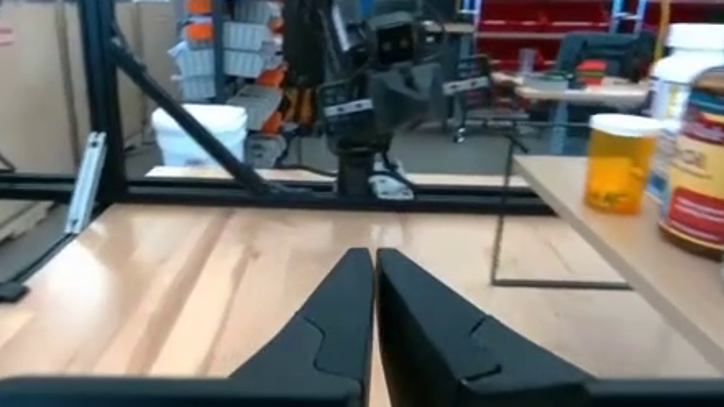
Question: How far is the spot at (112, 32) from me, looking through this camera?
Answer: 0.682m

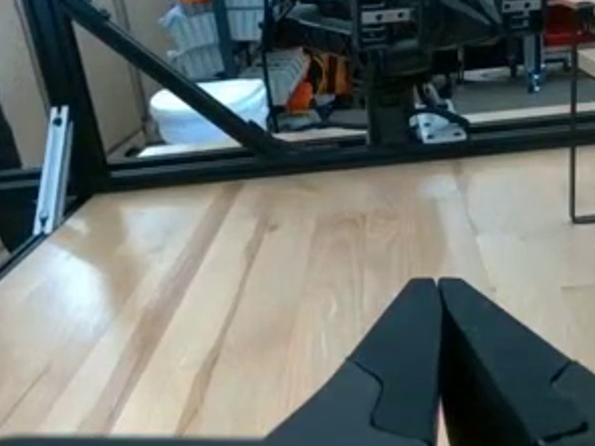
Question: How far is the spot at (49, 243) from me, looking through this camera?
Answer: 0.673m

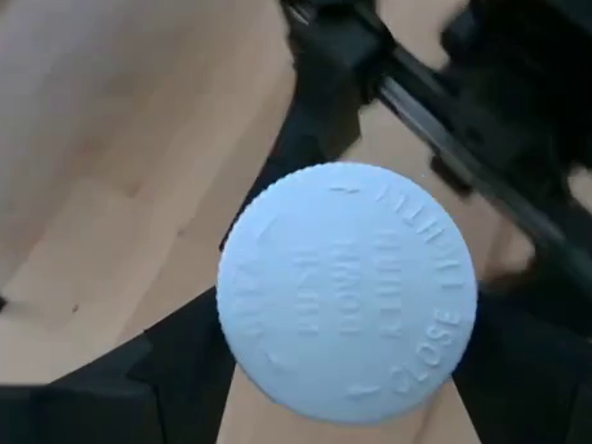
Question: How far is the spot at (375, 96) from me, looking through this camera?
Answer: 0.148m

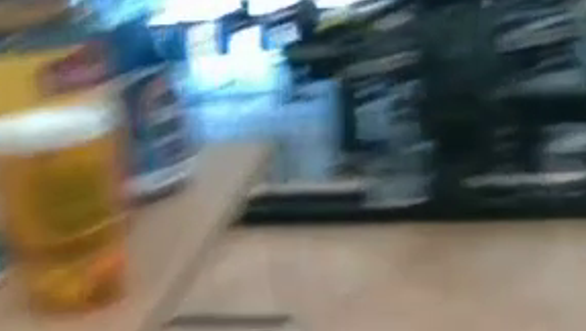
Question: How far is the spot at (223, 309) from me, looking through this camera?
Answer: 0.544m

